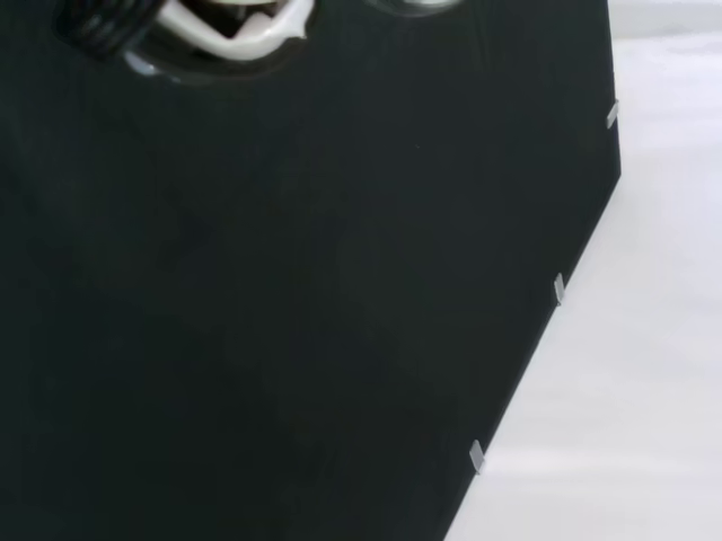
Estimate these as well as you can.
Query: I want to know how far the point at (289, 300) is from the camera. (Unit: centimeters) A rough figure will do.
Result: 46 cm
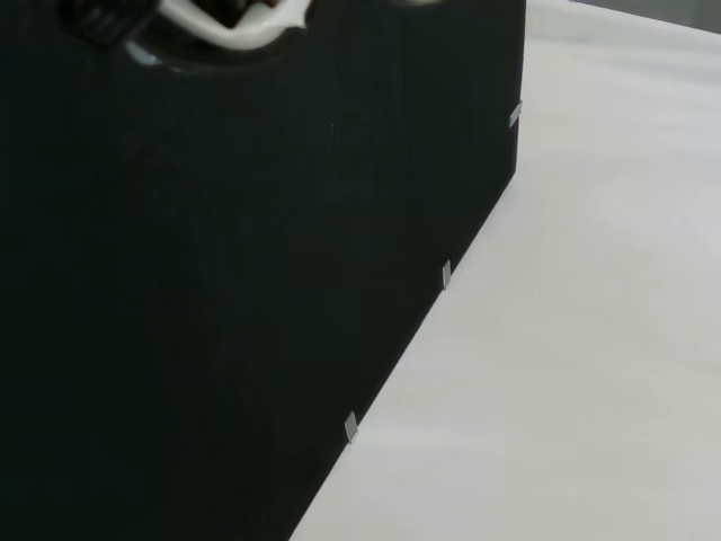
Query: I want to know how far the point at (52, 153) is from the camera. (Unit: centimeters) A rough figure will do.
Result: 34 cm
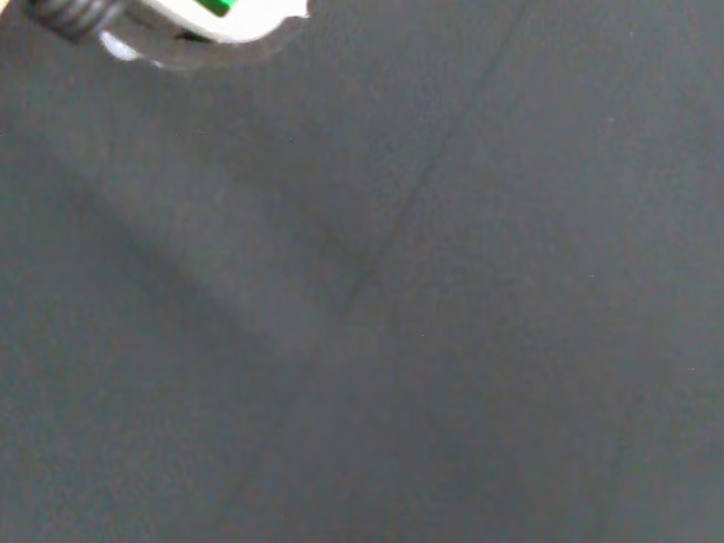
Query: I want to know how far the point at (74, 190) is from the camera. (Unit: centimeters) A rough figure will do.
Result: 30 cm
